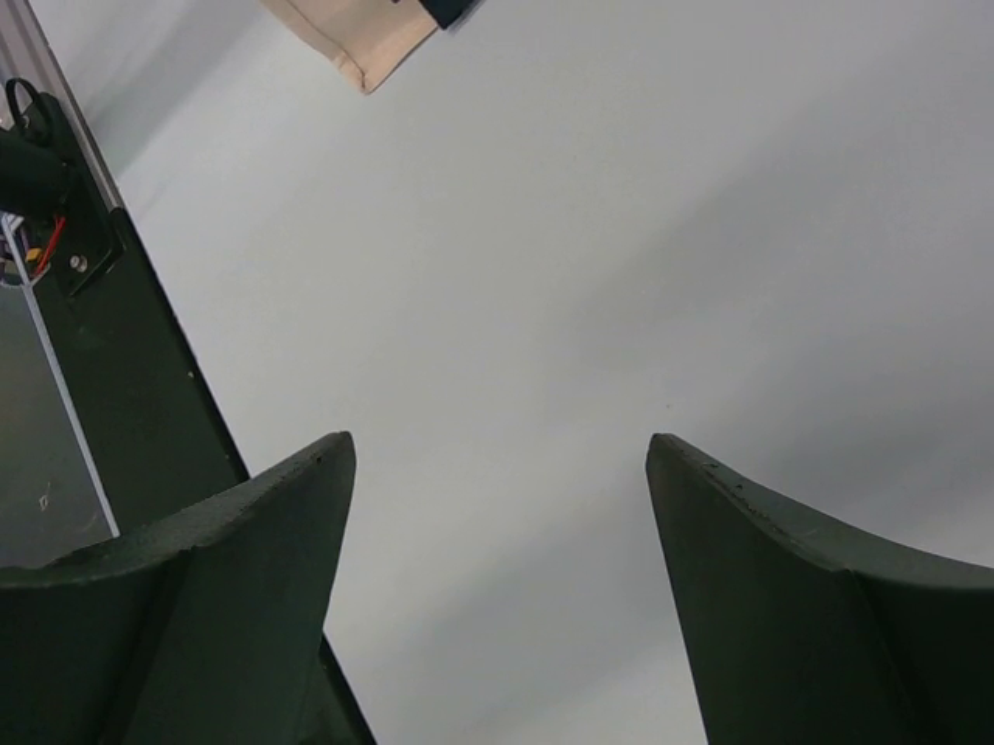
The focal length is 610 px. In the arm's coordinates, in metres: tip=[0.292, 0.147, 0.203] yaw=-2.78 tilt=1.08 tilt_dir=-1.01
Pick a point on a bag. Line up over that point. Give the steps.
Bag: pixel (365, 39)
Spot straight below the gripper: (628, 457)
Gap right in the image ≈ -0.159 m
Gap up in the image ≈ 0.279 m
Image right, in the arm's axes = (cos(yaw), sin(yaw)) = (cos(-2.78), sin(-2.78)) = (-0.935, -0.354)
Image up, in the arm's axes = (-sin(yaw), cos(yaw)) = (0.354, -0.935)
Move = gap right × image right + gap up × image up = -0.159 × (-0.935, -0.354) + 0.279 × (0.354, -0.935) = (0.247, -0.205) m
Goal = tip + move = (0.292, 0.147) + (0.247, -0.205) = (0.539, -0.058) m
Distance to move = √(0.247² + (-0.205)²) = 0.321 m
Already lined up (within 0.02 m)? 0.321 ≥ 0.02, so no
